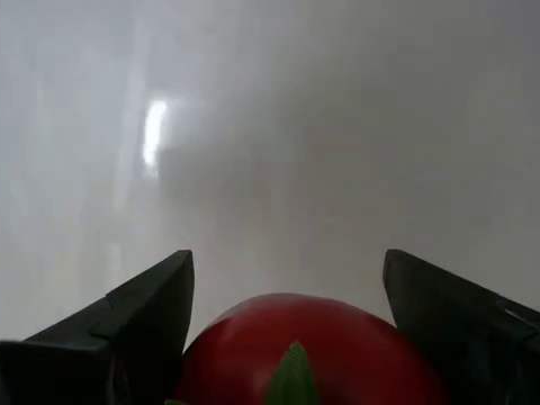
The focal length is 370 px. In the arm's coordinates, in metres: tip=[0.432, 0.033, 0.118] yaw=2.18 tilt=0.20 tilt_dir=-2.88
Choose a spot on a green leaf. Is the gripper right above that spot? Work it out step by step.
Green leaf: pixel (291, 388)
Where the gripper would land: (290, 269)
Offset right in the image ≈ -0.007 m
Offset up in the image ≈ -0.006 m
Image right, in the arm's axes = (cos(yaw), sin(yaw)) = (cos(2.18), sin(2.18)) = (-0.572, 0.820)
Image up, in the arm's axes = (-sin(yaw), cos(yaw)) = (-0.820, -0.572)
Move = offset right * image right + offset up * image up = -0.007 * (-0.572, 0.820) + (-0.006) * (-0.820, -0.572) = (0.009, -0.002) m
Goal = tip + move = (0.432, 0.033) + (0.009, -0.002) = (0.441, 0.031) m
Distance to move = sqrt(0.009^2 + (-0.002)^2) = 0.009 m
Lined up (within 0.02 m)? 0.009 < 0.02, so yes
